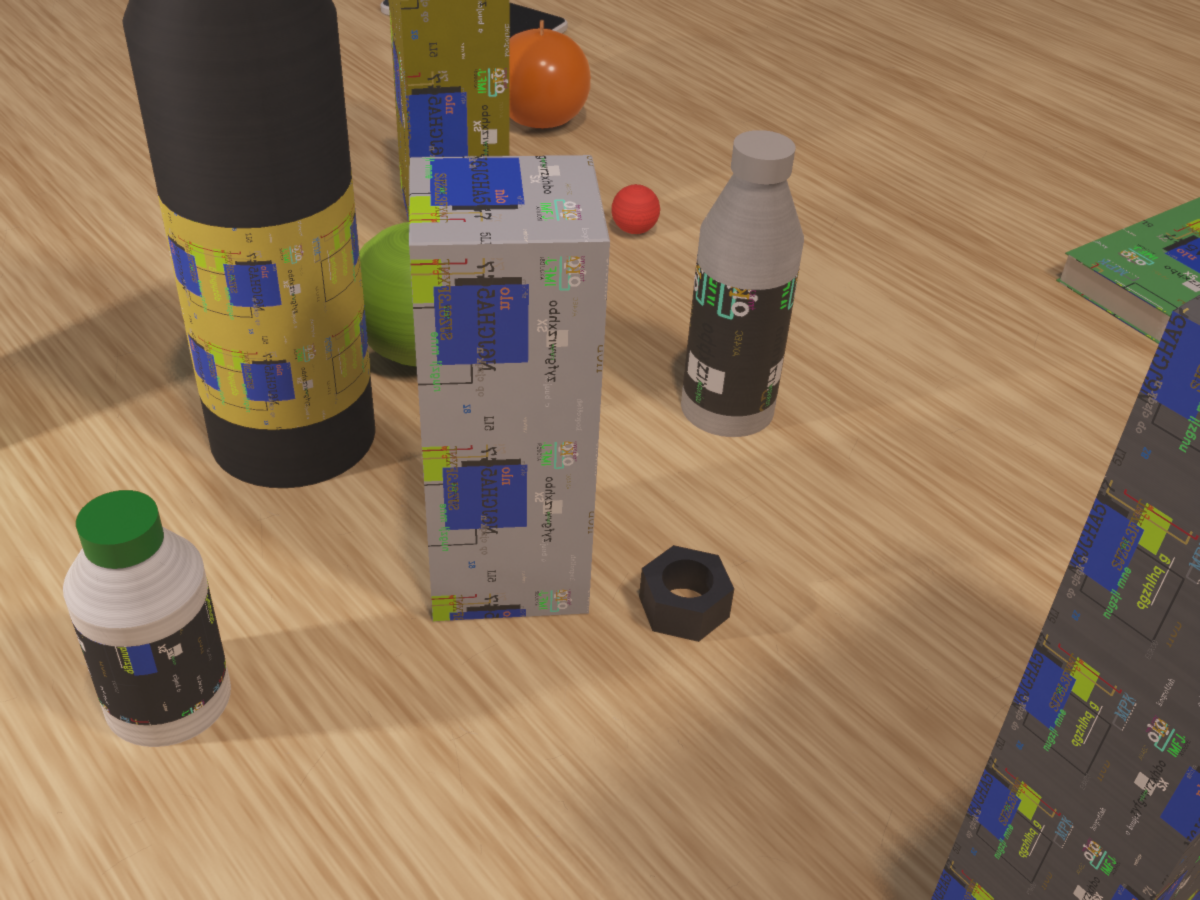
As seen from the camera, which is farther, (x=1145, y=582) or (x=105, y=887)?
(x=105, y=887)

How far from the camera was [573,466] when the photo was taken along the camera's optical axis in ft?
1.780

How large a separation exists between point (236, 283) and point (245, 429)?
8.9 centimetres

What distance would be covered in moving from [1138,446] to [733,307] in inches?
14.19

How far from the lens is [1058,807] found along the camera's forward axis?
0.377 meters

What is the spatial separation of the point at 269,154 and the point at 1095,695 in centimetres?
38.6

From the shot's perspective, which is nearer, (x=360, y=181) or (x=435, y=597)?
(x=435, y=597)

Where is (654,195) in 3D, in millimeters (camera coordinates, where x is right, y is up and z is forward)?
(36, 168, 848)

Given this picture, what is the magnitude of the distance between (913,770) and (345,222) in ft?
1.157

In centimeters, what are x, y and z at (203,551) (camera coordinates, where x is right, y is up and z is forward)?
(-19.4, -5.0, 62.6)

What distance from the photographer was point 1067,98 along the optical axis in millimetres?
1051

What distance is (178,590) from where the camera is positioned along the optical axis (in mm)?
499

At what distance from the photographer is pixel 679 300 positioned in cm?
80.6

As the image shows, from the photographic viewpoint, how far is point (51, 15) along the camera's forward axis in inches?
42.73

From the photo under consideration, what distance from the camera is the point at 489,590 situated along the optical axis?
0.588 metres

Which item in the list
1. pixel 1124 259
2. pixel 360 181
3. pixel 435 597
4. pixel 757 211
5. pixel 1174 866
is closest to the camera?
pixel 1174 866

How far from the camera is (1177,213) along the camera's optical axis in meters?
0.873

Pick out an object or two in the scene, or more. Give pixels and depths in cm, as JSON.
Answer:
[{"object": "nut", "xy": [681, 609], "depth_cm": 58.5}, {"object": "bottle", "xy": [744, 291], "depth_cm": 64.5}]
